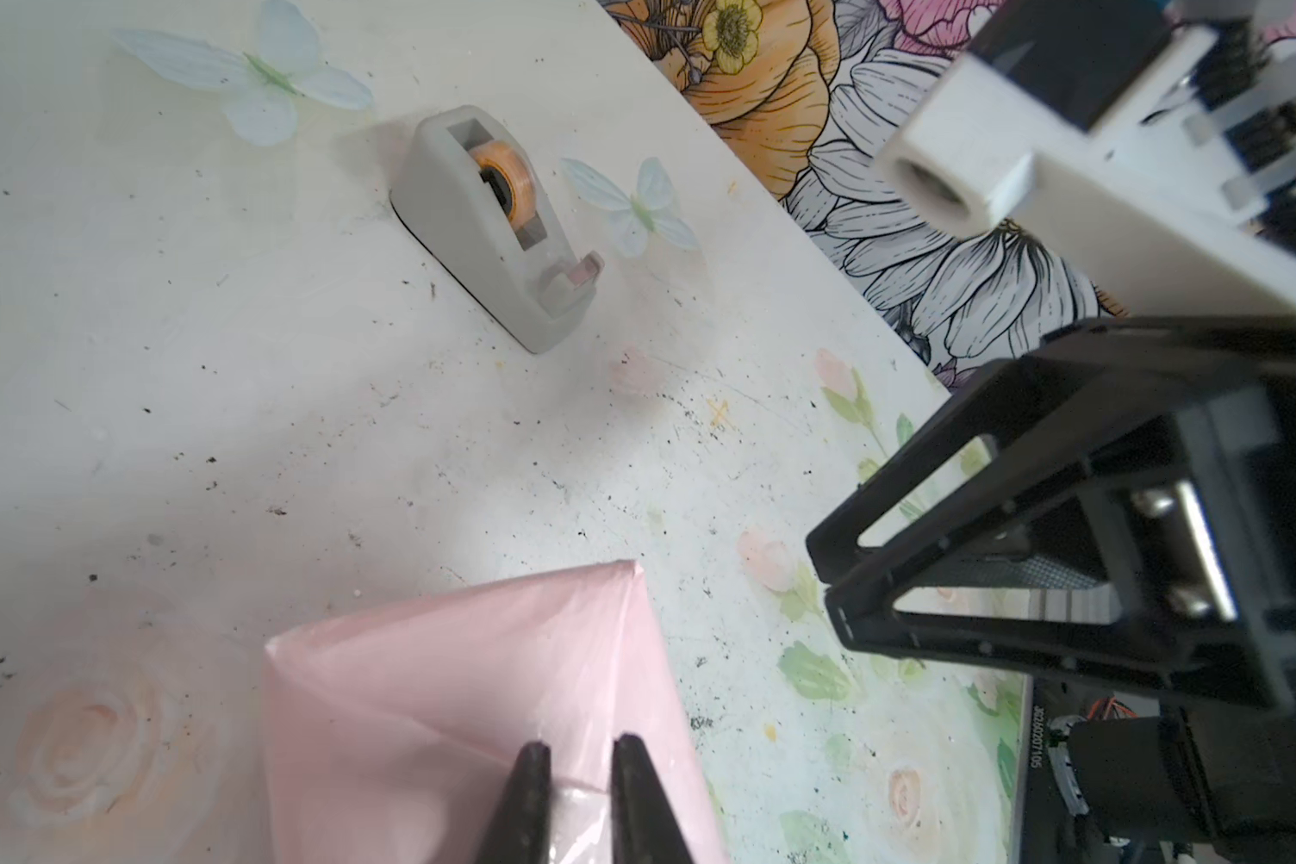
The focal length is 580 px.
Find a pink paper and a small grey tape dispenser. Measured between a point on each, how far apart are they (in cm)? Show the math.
Pink paper: at (413, 691), depth ≈ 10.1 cm
Small grey tape dispenser: at (470, 202), depth ≈ 28.9 cm
Gap in the image plane ≈ 15.4 cm
Depth gap = 28.9 - 10.1 = 18.8 cm
Distance = sqrt(gap in the image plane^2 + depth gap^2) = sqrt(15.4^2 + 18.8^2) = 24.3 cm
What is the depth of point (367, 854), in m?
0.089
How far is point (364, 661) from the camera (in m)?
0.101
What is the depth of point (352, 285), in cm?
28.7
